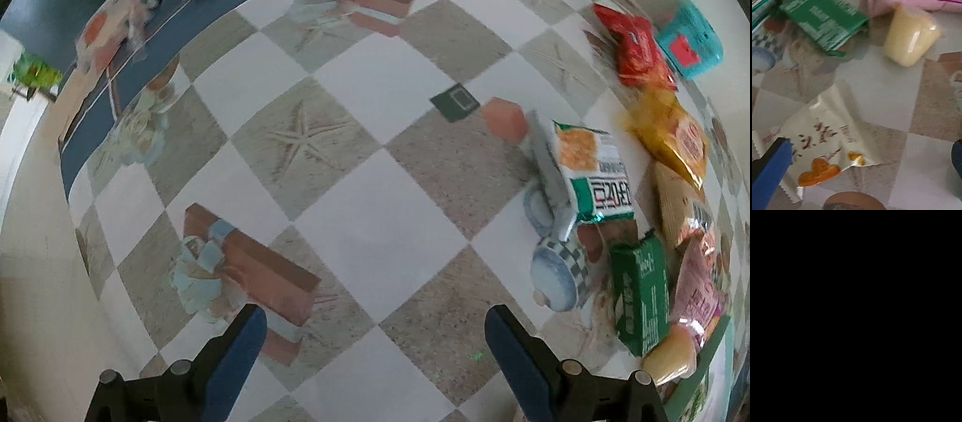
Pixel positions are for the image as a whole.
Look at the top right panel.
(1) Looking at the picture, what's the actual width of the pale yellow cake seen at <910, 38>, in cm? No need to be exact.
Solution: 3cm.
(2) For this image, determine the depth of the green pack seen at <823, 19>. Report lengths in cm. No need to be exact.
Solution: 14cm.
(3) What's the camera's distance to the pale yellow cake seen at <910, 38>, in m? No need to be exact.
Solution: 0.13m.
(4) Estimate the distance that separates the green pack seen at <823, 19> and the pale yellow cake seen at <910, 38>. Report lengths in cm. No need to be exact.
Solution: 7cm.
